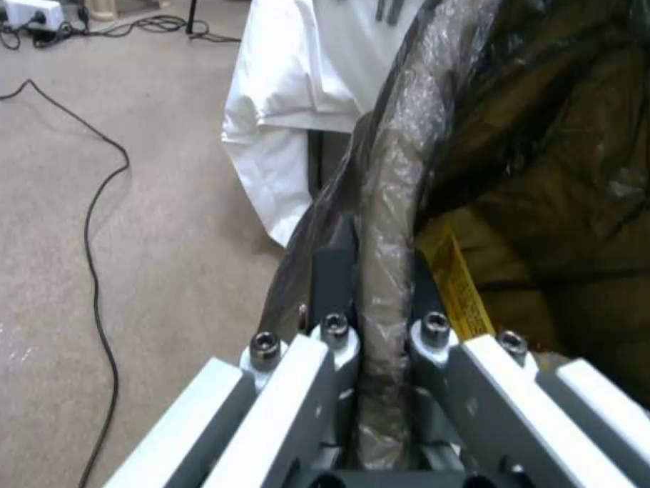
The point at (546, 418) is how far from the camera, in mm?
68 millimeters
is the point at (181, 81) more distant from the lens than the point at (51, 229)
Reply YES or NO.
YES
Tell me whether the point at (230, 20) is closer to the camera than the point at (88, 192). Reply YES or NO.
NO
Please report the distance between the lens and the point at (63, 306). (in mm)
606 millimeters
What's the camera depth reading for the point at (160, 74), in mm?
1214 millimeters
